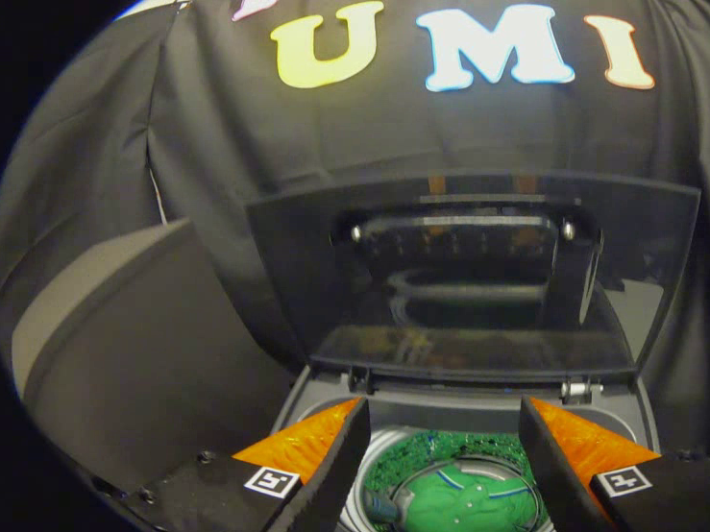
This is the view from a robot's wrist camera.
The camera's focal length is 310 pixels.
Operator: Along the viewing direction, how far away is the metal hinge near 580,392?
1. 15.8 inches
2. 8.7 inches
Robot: 2.
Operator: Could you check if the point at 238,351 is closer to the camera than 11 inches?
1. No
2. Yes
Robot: 1.
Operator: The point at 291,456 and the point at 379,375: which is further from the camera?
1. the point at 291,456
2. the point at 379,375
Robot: 2.
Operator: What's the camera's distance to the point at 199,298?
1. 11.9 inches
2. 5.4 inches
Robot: 1.
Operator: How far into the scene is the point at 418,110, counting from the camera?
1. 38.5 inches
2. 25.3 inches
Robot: 2.
